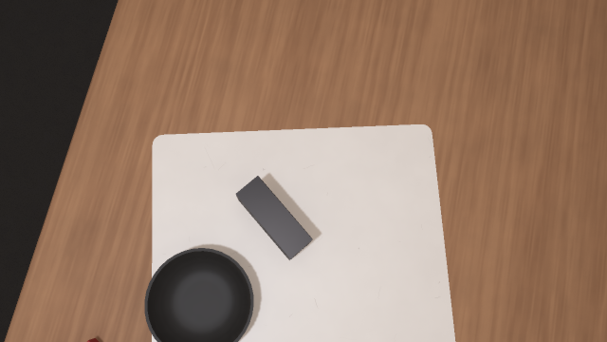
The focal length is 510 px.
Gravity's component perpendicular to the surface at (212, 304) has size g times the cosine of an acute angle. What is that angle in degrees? 0°
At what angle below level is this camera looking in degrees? 78°
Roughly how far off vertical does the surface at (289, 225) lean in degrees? 90°
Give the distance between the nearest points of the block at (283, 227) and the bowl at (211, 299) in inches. 1.6 inches
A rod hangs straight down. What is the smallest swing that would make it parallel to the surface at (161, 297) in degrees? 48°
